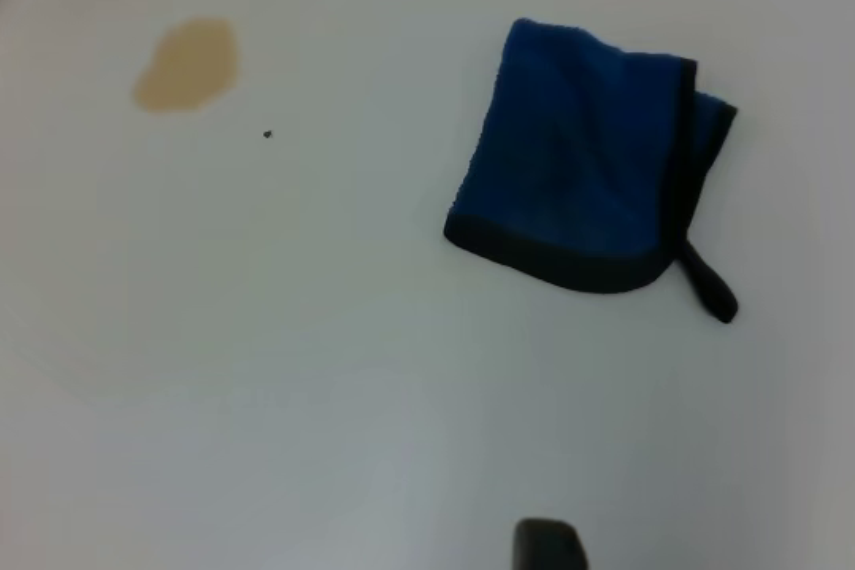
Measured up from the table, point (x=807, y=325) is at 0 millimetres.
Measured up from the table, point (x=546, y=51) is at 16 millimetres.
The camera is 421 millimetres above the table.
